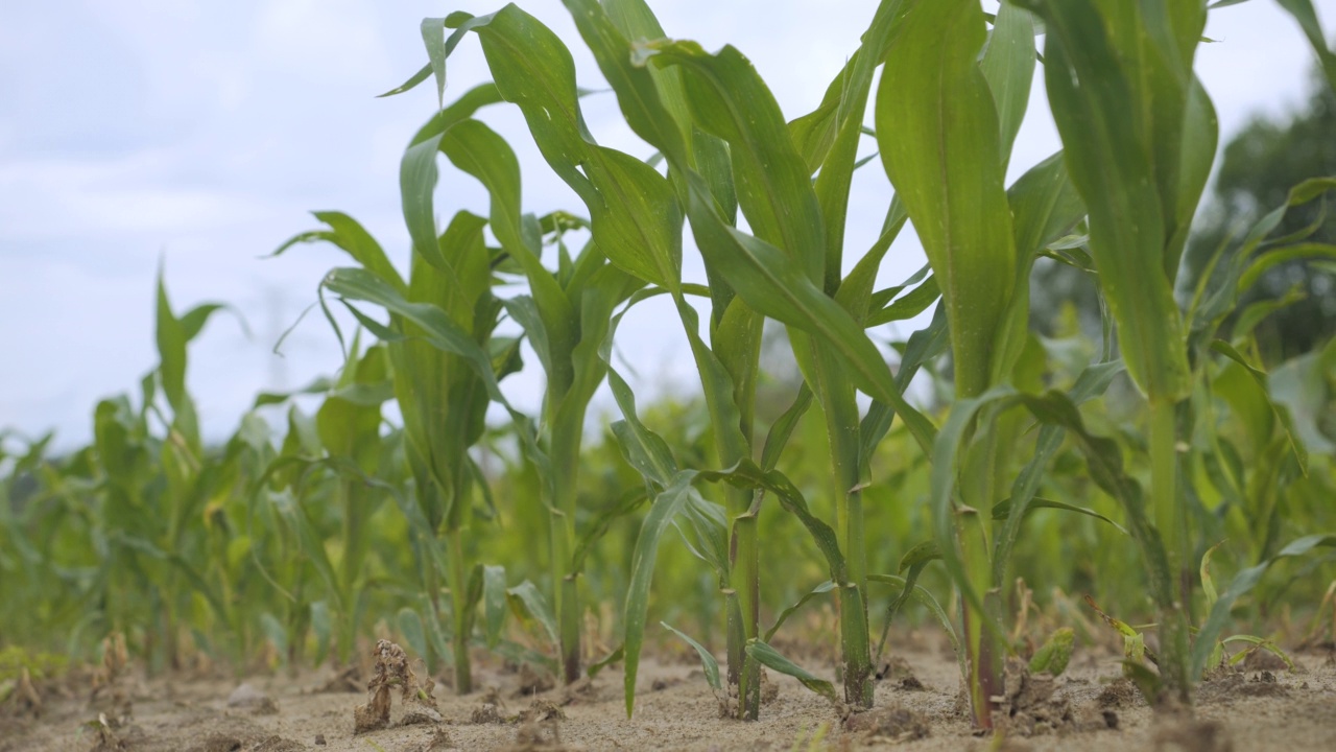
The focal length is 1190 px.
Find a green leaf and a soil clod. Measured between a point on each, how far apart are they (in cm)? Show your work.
Green leaf: pixel (647, 570), depth ≈ 88.5 cm
Soil clod: pixel (888, 724), depth ≈ 89.5 cm
Offset across the image ≈ 21.6 cm
Depth offset = 89.5 - 88.5 = 1.0 cm
Total distance = √(offset across the image² + depth offset²) = √(21.6² + 1.0²) = 21.6 cm
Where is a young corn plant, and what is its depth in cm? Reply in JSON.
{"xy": [559, 291], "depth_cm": 125.8}
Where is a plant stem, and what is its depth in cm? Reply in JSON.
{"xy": [849, 527], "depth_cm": 96.8}
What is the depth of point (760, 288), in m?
0.882
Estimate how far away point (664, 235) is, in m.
1.043
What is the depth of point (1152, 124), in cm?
82.7
